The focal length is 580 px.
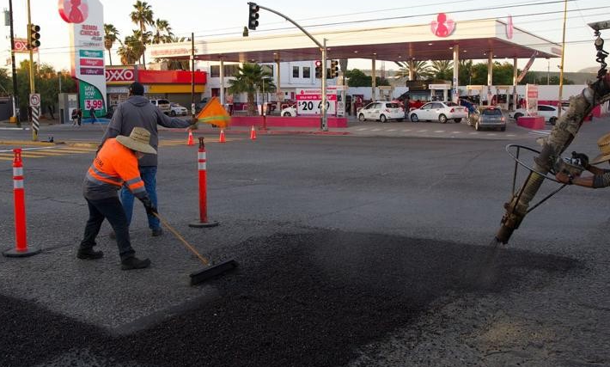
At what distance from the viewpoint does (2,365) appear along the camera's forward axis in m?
4.00

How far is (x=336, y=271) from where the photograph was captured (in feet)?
20.0

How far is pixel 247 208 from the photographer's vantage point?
31.9 feet

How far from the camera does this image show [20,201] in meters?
6.64

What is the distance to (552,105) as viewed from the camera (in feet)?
165

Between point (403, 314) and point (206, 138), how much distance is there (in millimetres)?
24336

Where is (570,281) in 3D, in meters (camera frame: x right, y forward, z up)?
(2.62, 5.88, -0.96)

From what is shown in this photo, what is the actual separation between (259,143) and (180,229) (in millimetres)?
16790

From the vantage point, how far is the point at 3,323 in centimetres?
471

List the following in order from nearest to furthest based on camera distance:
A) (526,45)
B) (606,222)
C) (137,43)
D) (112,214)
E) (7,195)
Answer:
(112,214), (606,222), (7,195), (526,45), (137,43)

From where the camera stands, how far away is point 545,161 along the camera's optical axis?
5.07 meters

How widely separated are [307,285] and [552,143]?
2.54 meters

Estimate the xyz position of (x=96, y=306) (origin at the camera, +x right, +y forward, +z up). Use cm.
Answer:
(-185, 512, -109)

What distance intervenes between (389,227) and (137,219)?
378cm

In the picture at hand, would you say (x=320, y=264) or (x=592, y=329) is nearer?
(x=592, y=329)

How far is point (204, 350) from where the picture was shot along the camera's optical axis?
166 inches

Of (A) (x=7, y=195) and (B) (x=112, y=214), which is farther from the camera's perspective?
(A) (x=7, y=195)

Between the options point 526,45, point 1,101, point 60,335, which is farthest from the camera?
point 1,101

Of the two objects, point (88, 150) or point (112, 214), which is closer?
point (112, 214)

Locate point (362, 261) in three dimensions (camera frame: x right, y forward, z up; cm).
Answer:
(63, 644, -86)

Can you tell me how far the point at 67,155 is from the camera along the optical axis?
65.0ft

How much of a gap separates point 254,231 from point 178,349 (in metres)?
3.72

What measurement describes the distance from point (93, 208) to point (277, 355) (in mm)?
3170
